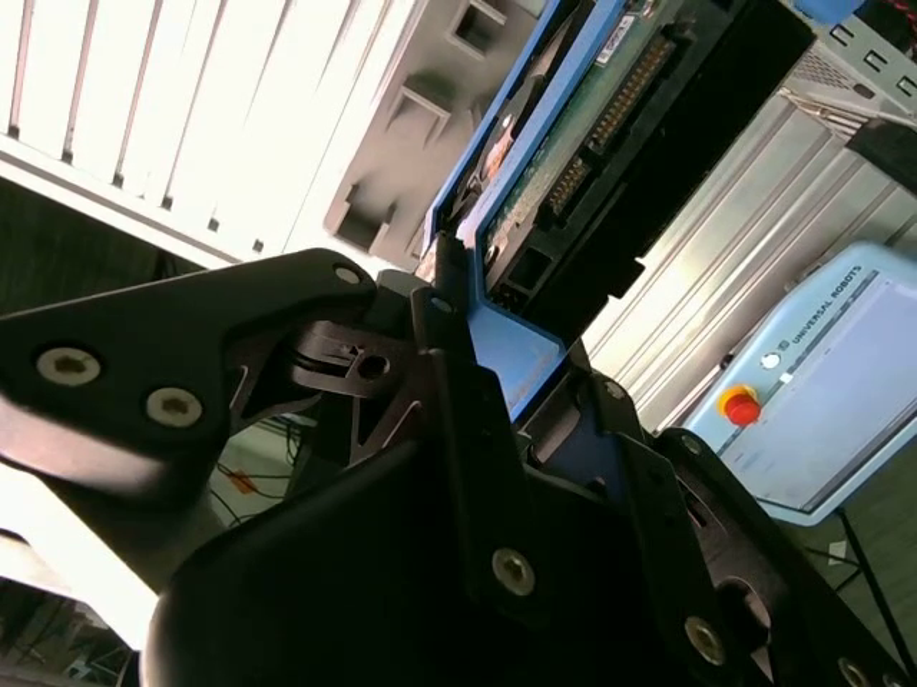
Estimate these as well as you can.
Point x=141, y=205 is 0.000 meters above the table.
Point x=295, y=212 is 0.000 meters above the table.
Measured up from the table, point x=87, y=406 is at 0.405 meters.
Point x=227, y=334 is 0.385 meters above the table.
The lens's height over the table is 0.456 meters.
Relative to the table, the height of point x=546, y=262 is 0.335 meters.
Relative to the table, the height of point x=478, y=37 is 0.029 meters.
